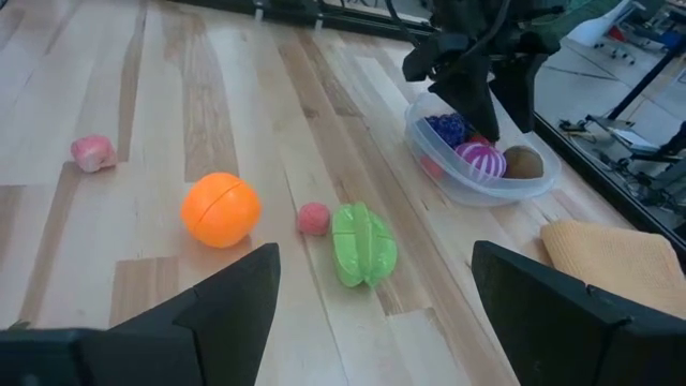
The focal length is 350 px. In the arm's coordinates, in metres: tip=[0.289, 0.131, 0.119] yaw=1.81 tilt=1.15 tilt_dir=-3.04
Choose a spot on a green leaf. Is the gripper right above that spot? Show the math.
Green leaf: pixel (366, 248)
Where the gripper would land: (293, 384)
Gap right in the picture ≈ 0.036 m
Gap up in the picture ≈ 0.083 m
Picture right, in the arm's axes = (cos(yaw), sin(yaw)) = (cos(1.81), sin(1.81)) = (-0.237, 0.972)
Picture up, in the arm's axes = (-sin(yaw), cos(yaw)) = (-0.972, -0.237)
Move = gap right × picture right + gap up × picture up = 0.036 × (-0.237, 0.972) + 0.083 × (-0.972, -0.237) = (-0.089, 0.015) m
Target = tip + move = (0.289, 0.131) + (-0.089, 0.015) = (0.200, 0.146) m
Length of the move = √((-0.089)² + 0.015²) = 0.090 m
Lined up (within 0.02 m)? 0.090 ≥ 0.02, so no
